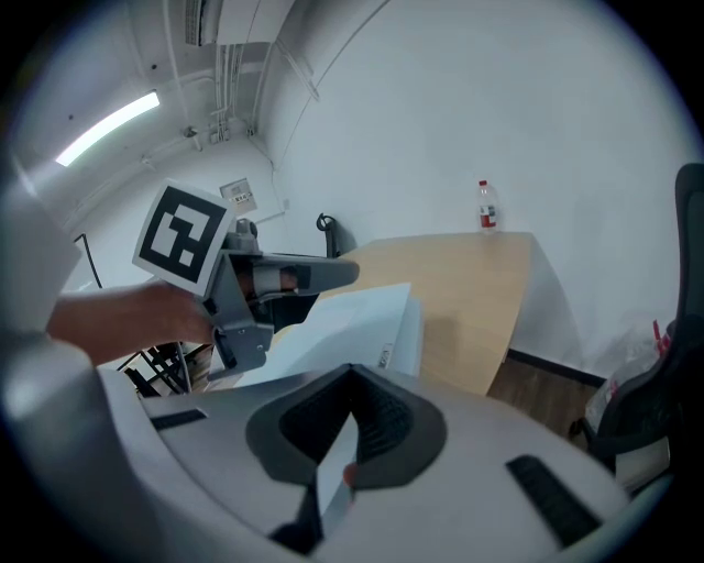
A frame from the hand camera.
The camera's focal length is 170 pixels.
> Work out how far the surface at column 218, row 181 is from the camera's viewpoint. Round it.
1.9 metres
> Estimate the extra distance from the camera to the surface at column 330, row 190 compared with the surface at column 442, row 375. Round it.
1.2 metres
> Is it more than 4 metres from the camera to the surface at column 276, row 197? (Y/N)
N
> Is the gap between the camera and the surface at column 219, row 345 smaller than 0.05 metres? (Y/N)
N
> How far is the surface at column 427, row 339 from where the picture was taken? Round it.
0.3 metres
